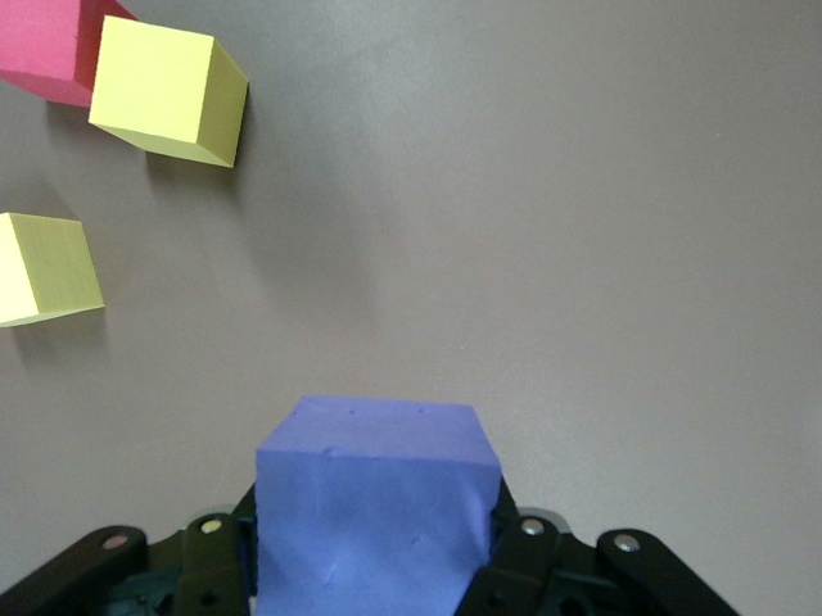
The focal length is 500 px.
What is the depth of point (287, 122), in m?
0.339
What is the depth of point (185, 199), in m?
0.343
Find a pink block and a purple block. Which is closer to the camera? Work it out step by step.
Pink block: at (49, 37), depth ≈ 27.7 cm
Purple block: at (378, 490), depth ≈ 12.0 cm
Compare the depths: 12.0 < 27.7
Answer: purple block
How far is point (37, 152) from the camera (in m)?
0.339
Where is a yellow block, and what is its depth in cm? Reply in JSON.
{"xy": [170, 89], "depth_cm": 27.8}
